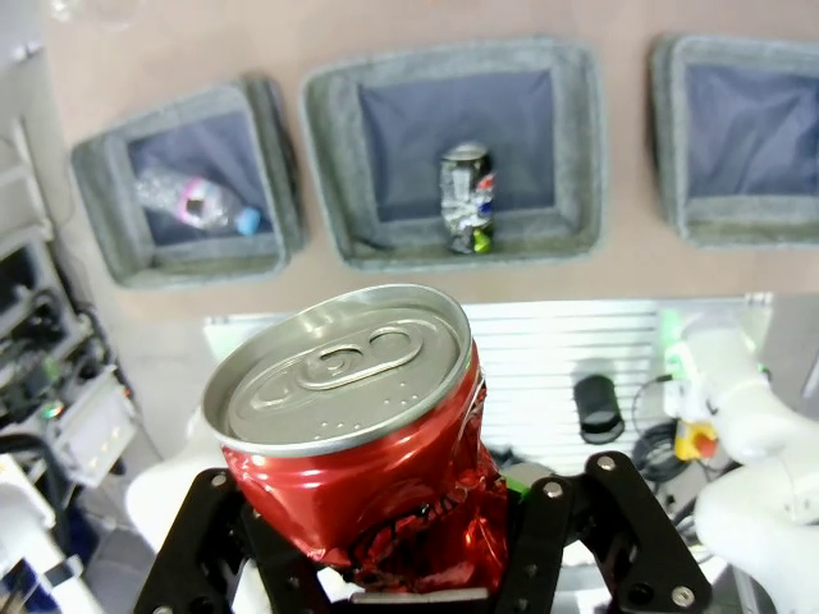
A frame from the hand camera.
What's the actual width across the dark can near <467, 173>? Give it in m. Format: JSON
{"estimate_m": 0.055}
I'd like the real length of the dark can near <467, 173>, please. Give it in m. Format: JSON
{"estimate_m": 0.117}
